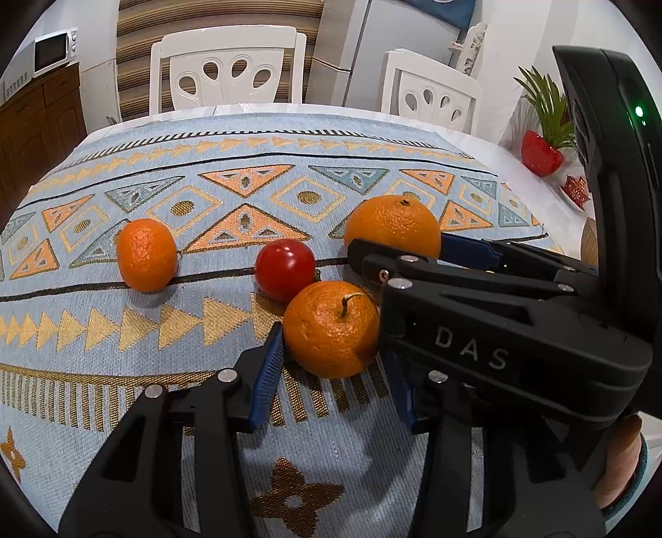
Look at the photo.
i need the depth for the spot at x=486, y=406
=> 62 mm
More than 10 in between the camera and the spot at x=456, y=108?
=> yes
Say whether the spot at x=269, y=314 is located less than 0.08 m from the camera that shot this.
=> no
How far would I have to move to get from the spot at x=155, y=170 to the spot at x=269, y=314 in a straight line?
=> 186 mm
